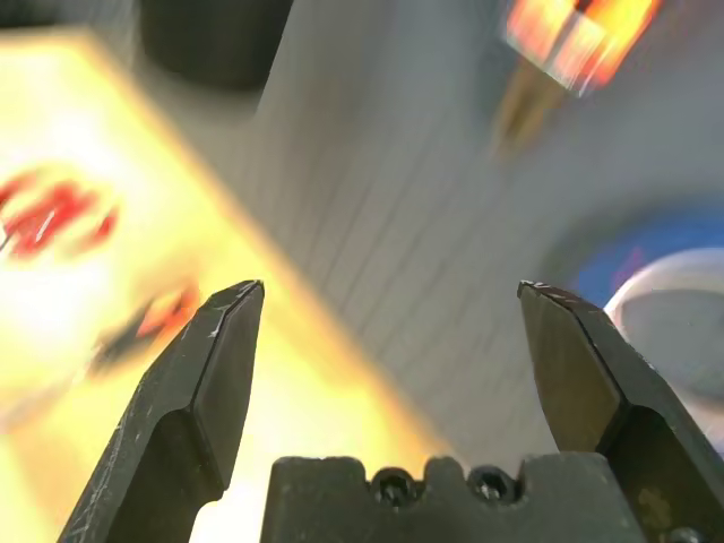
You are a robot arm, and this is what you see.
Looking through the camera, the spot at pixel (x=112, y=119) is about 19 in away.
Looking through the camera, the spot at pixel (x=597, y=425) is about 3 in away.
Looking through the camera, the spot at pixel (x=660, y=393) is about 3 in away.
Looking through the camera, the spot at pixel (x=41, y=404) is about 12 in away.
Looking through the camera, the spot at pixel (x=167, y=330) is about 13 in away.
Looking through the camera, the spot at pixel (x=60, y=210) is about 15 in away.
